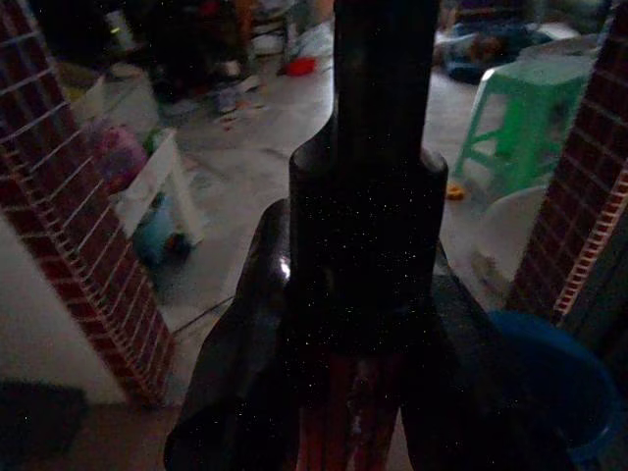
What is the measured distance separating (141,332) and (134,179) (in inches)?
14.29

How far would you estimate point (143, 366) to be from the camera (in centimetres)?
85.0

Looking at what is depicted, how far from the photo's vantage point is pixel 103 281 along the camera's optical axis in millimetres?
720

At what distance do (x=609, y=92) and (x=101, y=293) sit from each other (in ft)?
2.99

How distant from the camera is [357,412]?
7.4 cm

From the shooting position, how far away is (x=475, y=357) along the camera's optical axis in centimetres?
5.7

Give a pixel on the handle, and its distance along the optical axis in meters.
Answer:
(348,417), 0.075 meters

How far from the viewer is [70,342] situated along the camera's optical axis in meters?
0.78

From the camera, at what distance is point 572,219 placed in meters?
0.73

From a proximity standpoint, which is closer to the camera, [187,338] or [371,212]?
[371,212]

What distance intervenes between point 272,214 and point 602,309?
2.934 feet

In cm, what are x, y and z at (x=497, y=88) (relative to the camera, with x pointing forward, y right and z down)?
(137.0, 61.0, -50.5)

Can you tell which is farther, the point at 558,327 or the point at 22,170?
the point at 558,327

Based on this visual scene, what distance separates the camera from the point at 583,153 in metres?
0.69

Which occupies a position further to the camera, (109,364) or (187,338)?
(187,338)

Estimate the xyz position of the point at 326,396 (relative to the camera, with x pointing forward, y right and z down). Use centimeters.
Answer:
(7.3, 0.1, 2.9)

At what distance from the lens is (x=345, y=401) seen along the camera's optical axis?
7.3 cm

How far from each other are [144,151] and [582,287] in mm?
1068
